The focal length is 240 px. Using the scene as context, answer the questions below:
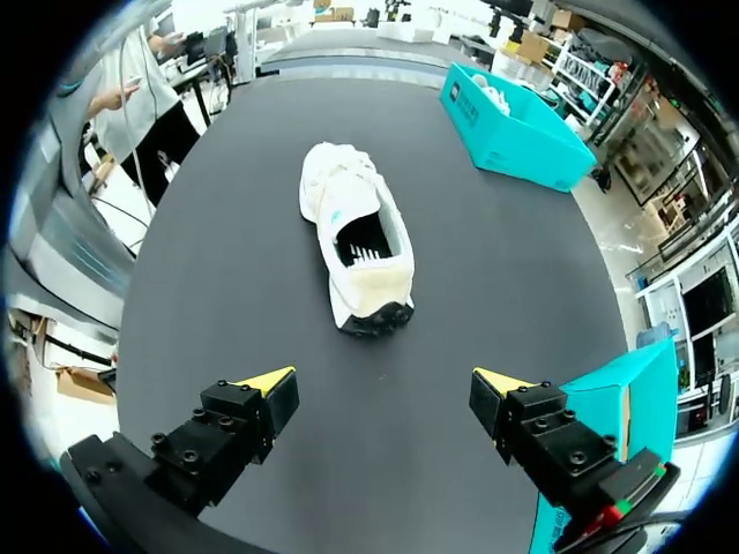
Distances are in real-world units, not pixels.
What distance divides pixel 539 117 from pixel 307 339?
841 mm

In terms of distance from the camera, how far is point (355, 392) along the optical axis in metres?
0.248

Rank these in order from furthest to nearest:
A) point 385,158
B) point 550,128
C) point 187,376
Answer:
point 550,128
point 385,158
point 187,376

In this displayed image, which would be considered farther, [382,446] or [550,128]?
[550,128]

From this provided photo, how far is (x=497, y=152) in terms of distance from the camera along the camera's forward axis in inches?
15.33

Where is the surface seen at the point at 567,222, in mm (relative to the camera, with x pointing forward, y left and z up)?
(424, -413, 141)

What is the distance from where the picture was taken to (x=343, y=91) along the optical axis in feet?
1.714

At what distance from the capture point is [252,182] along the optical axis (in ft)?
1.142

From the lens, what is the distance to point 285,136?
1.339ft

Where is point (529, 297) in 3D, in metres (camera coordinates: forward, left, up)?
(0.327, -0.222, -0.020)

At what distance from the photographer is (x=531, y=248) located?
1.206 ft

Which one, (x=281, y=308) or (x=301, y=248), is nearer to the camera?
(x=281, y=308)

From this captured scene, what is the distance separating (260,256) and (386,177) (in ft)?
0.786

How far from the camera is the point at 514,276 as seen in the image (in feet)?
1.109

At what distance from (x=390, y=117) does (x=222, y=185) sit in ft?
1.313

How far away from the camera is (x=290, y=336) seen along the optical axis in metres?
0.263

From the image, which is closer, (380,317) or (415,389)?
(380,317)

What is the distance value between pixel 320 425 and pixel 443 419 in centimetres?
14.1

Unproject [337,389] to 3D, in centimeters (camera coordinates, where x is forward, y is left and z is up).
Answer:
(24.7, 5.3, -11.6)

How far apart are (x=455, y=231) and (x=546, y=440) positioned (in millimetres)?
338

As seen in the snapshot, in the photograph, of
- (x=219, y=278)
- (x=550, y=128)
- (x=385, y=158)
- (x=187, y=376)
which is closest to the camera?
(x=187, y=376)

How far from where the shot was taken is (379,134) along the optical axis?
0.436 meters

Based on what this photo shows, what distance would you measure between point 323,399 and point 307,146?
435 mm
